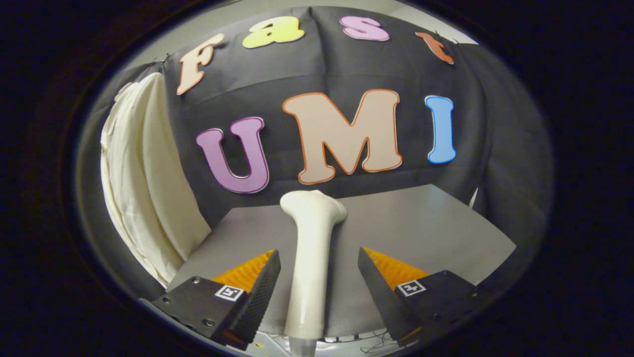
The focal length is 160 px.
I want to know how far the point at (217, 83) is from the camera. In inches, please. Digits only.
13.6

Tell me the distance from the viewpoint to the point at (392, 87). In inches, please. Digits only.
14.3

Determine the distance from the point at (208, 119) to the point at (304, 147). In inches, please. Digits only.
14.6

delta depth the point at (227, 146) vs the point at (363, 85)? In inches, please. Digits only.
3.1

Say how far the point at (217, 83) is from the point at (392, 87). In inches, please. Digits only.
22.7

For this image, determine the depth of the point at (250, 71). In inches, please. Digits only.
13.4

